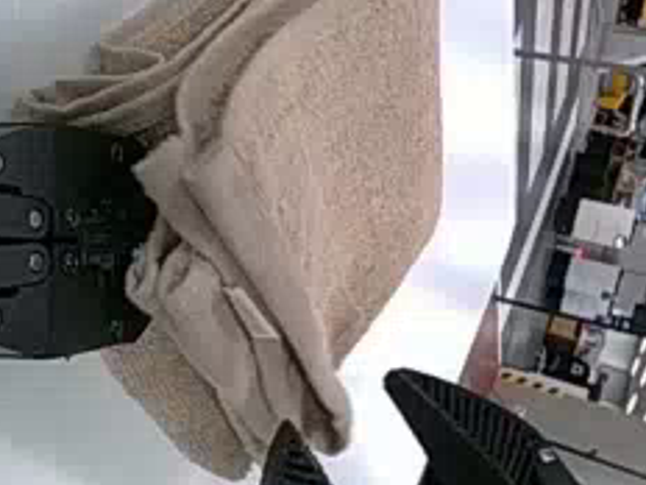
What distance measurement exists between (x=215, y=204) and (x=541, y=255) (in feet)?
26.227

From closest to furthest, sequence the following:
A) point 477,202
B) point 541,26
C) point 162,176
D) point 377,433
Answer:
point 162,176
point 377,433
point 477,202
point 541,26

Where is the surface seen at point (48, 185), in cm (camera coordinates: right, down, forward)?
(-6.4, -1.3, 14.7)

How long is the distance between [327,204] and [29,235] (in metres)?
0.124

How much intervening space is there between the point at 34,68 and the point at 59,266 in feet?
0.181

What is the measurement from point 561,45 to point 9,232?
18.960 feet

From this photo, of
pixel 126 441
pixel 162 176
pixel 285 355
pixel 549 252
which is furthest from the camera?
pixel 549 252

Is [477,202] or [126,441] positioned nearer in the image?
[126,441]

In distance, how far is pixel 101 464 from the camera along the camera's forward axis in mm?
223

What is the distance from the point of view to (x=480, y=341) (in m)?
5.272

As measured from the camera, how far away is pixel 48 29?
165 mm

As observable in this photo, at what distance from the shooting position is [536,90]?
15.821ft

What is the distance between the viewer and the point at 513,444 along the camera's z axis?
19.5 centimetres

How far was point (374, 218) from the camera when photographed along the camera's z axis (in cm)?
28.2

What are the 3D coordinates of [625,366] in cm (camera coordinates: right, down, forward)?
(491.2, 201.8, 937.0)

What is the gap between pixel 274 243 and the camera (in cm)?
18.3

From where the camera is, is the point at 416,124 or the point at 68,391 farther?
the point at 416,124

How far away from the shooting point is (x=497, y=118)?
0.606 metres

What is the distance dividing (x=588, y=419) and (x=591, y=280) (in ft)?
10.593

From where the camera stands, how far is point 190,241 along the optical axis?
0.175 metres

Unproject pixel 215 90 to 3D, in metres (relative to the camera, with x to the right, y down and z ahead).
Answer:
(-0.031, -0.044, 0.178)

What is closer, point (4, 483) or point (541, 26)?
point (4, 483)

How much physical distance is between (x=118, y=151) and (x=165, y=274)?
37 mm
